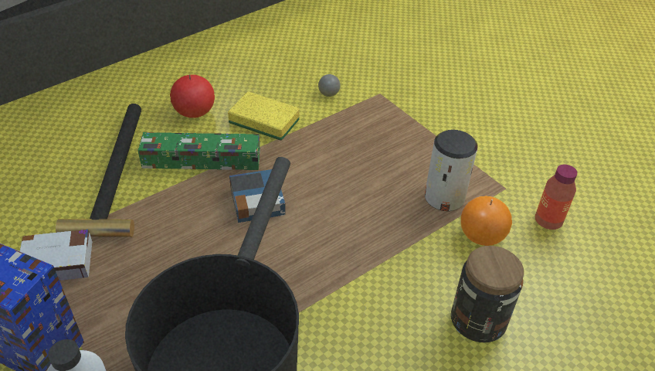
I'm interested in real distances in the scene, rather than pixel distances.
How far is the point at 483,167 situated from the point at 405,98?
0.751 ft

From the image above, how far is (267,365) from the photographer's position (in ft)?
2.813

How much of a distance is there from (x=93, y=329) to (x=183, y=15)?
74.4 cm

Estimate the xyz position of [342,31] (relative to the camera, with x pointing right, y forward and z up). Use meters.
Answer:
(0.033, 1.463, 0.339)

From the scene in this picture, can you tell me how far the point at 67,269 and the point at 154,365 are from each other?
202mm

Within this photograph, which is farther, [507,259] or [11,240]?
[11,240]

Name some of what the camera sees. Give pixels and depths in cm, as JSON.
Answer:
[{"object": "bottle", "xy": [557, 198], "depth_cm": 100.5}, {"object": "box", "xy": [62, 252], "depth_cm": 95.0}]

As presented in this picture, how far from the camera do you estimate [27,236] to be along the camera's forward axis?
97.0 cm

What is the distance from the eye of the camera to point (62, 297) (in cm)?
80.2

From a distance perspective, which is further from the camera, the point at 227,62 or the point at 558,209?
the point at 227,62

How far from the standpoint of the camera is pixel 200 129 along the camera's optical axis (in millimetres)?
1205

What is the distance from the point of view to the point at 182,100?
1.179 m

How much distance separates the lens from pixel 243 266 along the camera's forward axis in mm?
852

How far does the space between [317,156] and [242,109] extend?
0.169 meters

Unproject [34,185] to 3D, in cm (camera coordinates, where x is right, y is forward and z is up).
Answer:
(-48.1, 109.0, 0.1)

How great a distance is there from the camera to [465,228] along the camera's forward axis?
99.9cm

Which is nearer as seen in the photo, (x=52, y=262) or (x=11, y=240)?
(x=52, y=262)

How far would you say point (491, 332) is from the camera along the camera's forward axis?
0.874 meters
